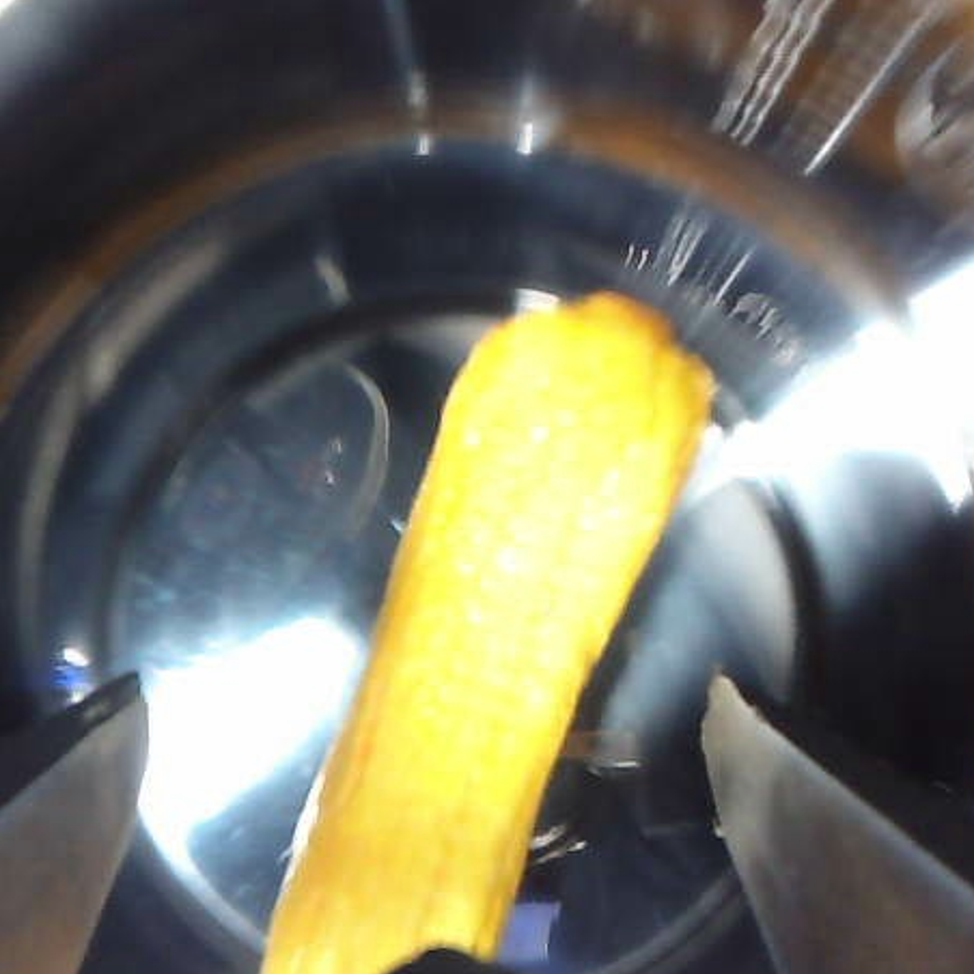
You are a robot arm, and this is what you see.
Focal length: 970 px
Q: The corn sideways from the fingers: how far? A rough figure will do.
A: 1cm to the right
